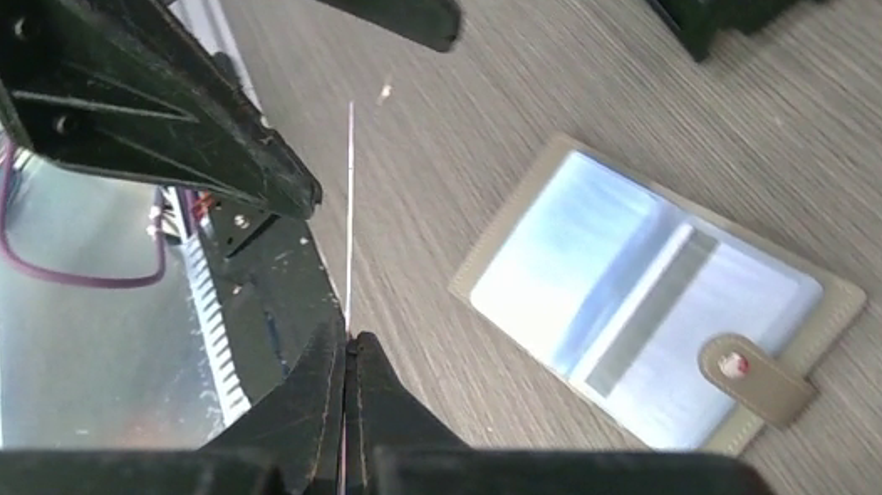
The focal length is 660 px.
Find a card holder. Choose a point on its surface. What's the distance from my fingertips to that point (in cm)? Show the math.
Where the fingertips would meet: at (345, 339), depth ≈ 14.9 cm
Card holder: at (674, 317), depth ≈ 28.7 cm
Ahead = object depth − fingertip depth = 28.7 − 14.9 = 13.8 cm
Right of the fingertips ≈ 14.2 cm
Down from the fingertips ≈ 0.8 cm
Distance = √(ahead² + right² + down²) = √(13.8² + 14.2² + 0.8²) = 19.8 cm
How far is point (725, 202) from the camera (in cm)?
29.4
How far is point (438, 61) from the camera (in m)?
0.427
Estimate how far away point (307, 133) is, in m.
0.495
